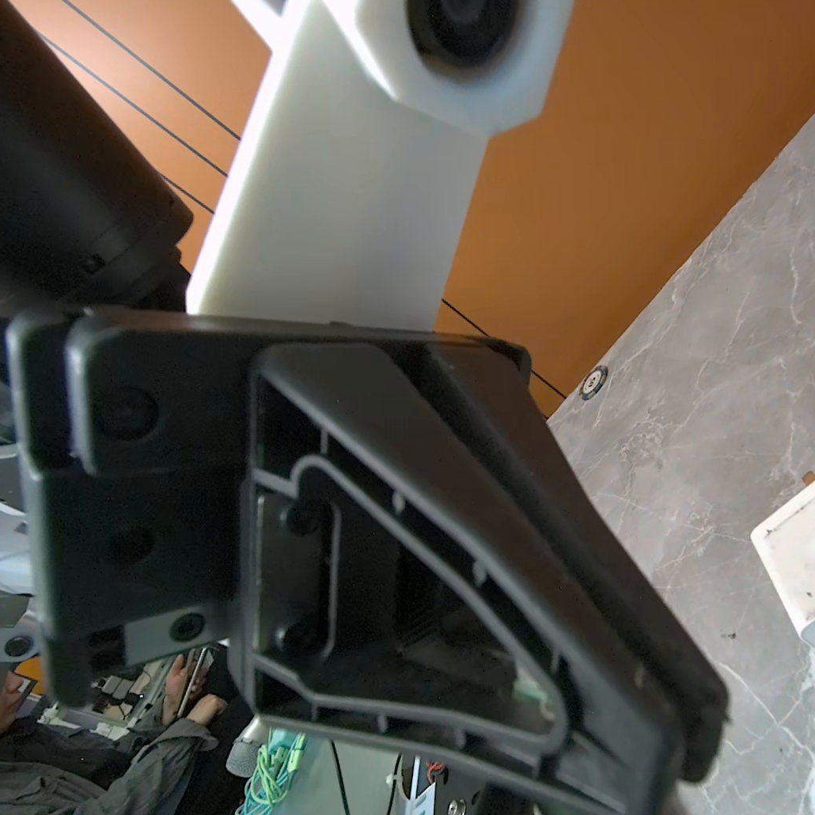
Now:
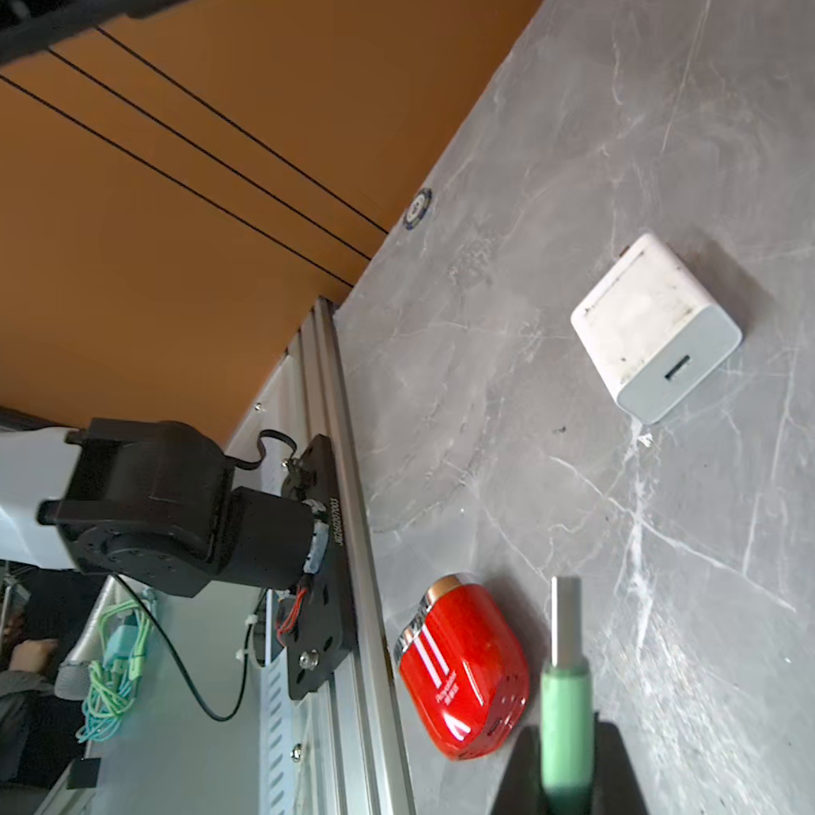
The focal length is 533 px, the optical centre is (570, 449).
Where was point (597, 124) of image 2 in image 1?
[774, 338]
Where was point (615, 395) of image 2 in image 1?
[800, 628]
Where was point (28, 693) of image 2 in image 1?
[194, 741]
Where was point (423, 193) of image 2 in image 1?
[600, 370]
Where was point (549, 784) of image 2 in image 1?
moved
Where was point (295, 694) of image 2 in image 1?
out of view
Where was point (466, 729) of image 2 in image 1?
out of view
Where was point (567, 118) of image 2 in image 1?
[744, 327]
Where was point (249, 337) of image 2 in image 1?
hidden
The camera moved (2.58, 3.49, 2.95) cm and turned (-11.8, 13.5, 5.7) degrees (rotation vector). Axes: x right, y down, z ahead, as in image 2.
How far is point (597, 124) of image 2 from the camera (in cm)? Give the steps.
In image 1: (774, 338)
Lens distortion: small, but non-square pixels can throw off triangulation
Depth: about 34.1 cm
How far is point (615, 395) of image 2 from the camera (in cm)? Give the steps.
In image 1: (800, 628)
Lens distortion: small, but non-square pixels can throw off triangulation
Depth: about 21.6 cm
